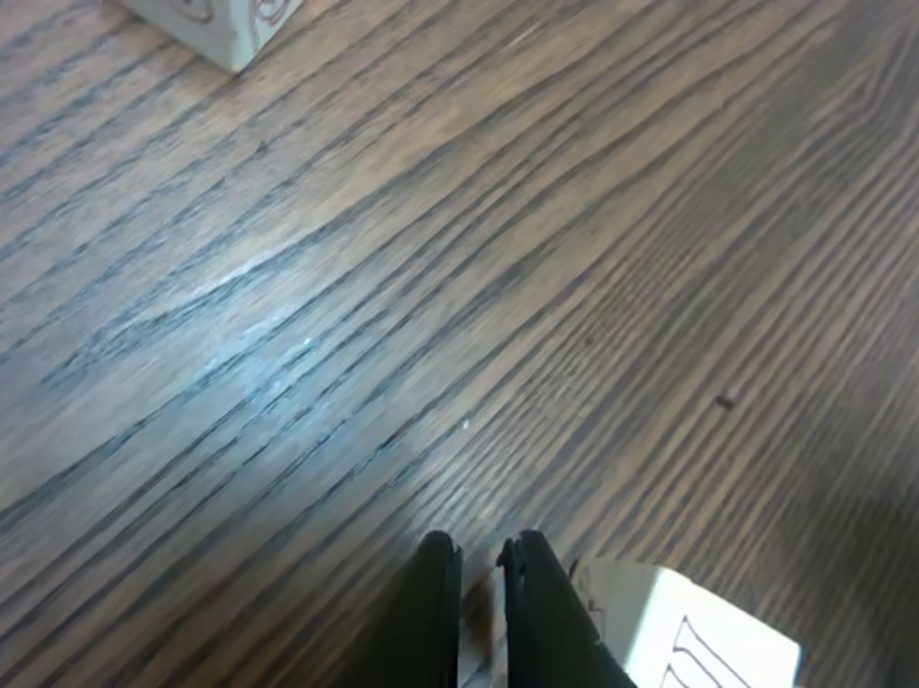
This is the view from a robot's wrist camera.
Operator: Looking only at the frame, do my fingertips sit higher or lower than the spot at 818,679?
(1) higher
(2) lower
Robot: 1
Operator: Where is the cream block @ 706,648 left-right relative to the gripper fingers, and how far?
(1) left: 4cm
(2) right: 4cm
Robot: 2
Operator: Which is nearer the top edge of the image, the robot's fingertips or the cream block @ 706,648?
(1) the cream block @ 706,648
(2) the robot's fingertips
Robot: 2
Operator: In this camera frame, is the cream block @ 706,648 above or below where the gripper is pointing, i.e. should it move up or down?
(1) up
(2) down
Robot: 2
